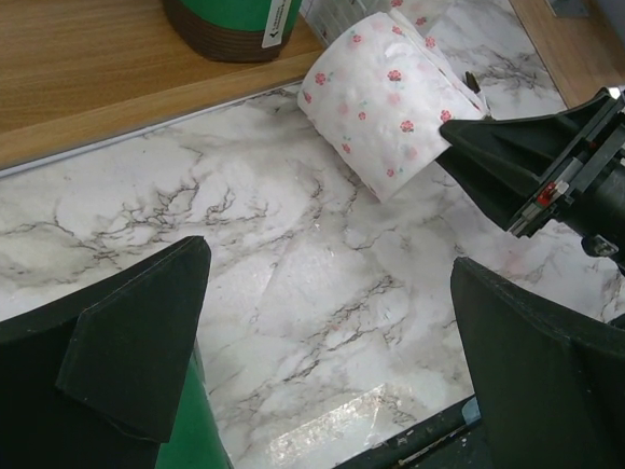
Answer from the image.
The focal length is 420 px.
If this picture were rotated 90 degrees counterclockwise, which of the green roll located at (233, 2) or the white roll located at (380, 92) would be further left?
the green roll
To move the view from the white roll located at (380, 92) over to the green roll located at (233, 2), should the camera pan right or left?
left
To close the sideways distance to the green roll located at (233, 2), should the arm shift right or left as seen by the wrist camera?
left
